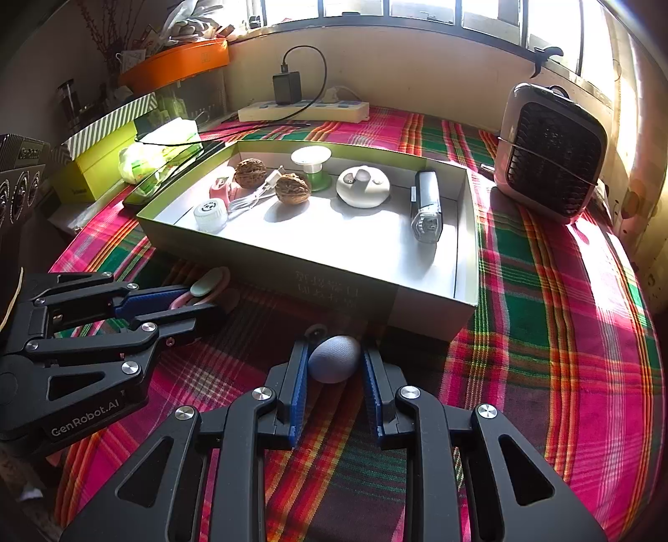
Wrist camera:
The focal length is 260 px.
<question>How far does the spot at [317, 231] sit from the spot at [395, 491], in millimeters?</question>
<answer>roughly 170mm</answer>
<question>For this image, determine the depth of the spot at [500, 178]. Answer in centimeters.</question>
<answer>roughly 21.1cm</answer>
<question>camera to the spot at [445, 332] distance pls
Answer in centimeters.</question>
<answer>roughly 12.0cm</answer>
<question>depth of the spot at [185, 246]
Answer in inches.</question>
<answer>roughly 6.1in</answer>
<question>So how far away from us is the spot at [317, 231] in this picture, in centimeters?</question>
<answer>roughly 18.6cm</answer>
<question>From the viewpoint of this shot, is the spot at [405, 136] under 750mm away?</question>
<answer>yep</answer>
